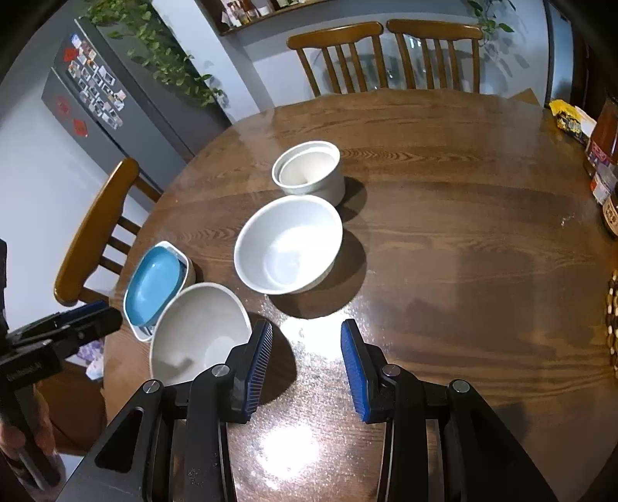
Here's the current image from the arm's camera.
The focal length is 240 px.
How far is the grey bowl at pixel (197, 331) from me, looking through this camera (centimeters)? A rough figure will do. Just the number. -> 25
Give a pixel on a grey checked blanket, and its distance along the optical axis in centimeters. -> Not in frame
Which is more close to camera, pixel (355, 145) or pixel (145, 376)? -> pixel (145, 376)
